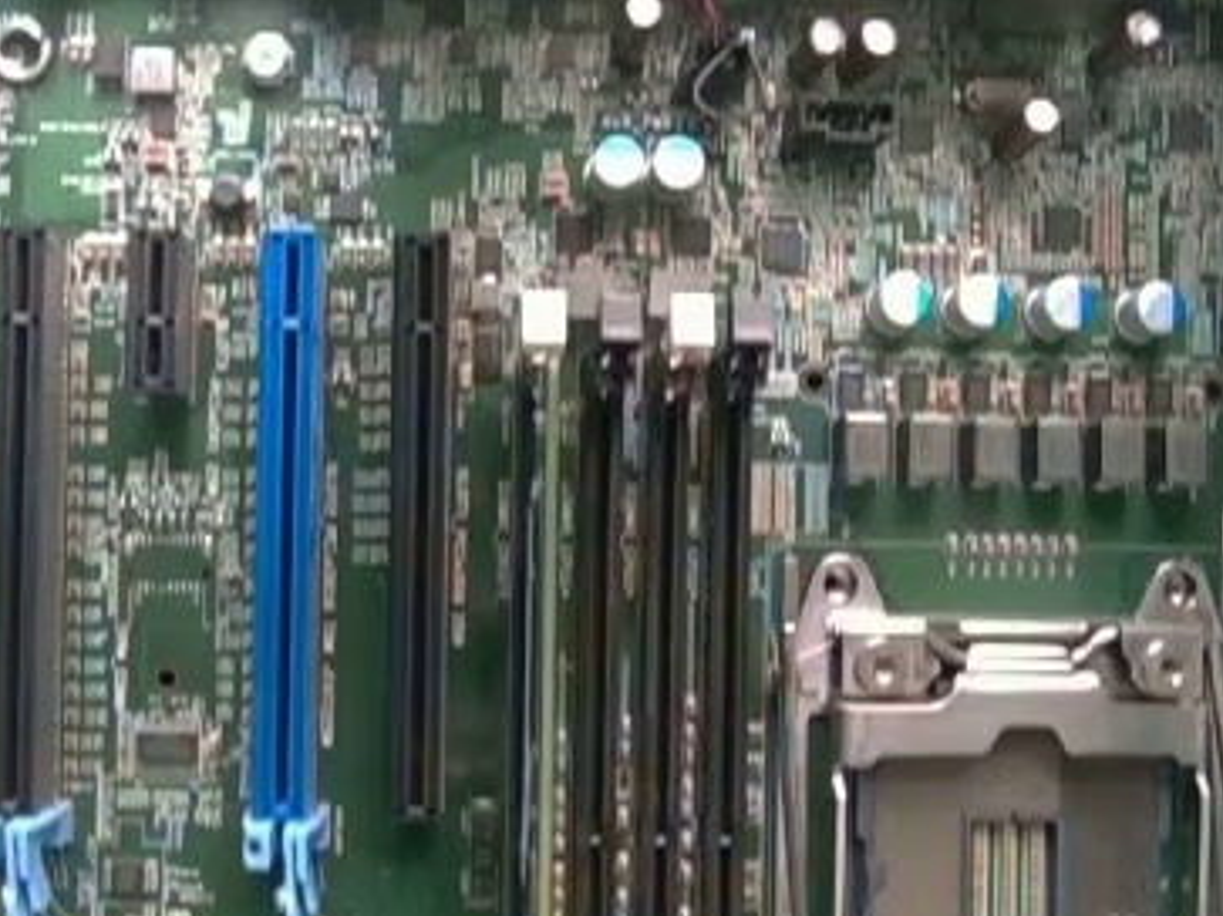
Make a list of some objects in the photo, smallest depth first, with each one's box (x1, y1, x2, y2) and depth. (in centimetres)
1. silver cylindrical capacitor: [586, 131, 650, 202]; 20.8 cm
2. silver cylindrical capacitor: [650, 135, 708, 205]; 20.8 cm
3. silver cylindrical capacitor: [866, 269, 933, 344]; 20.9 cm
4. black RAM slot: [391, 232, 455, 822]; 21.0 cm
5. silver cylindrical capacitor: [1021, 276, 1098, 347]; 21.0 cm

